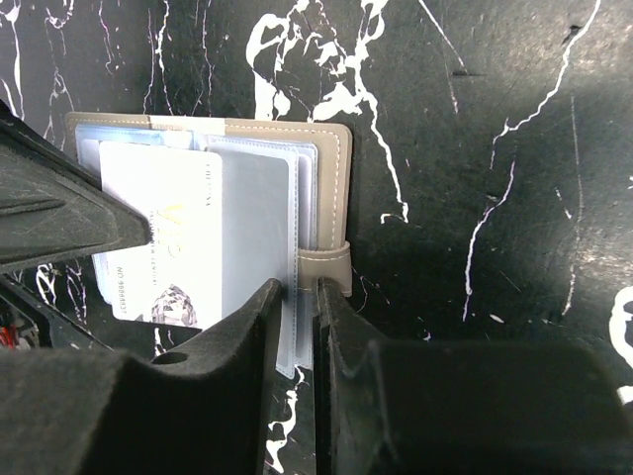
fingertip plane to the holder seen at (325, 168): 1 inch.
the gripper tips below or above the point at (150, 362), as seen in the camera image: Above.
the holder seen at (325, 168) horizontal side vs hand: Right.
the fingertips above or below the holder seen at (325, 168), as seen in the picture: Below.
